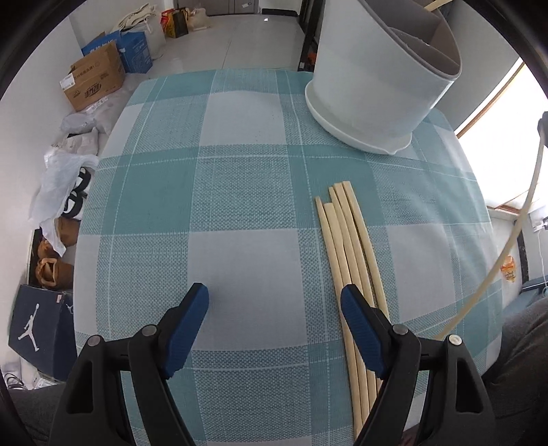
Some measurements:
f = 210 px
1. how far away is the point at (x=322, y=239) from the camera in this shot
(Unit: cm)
~13.8 cm.
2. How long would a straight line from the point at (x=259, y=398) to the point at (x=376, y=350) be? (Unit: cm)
~8.3 cm.
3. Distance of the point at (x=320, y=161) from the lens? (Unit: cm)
~15.8 cm.
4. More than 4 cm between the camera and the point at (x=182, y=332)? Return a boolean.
True
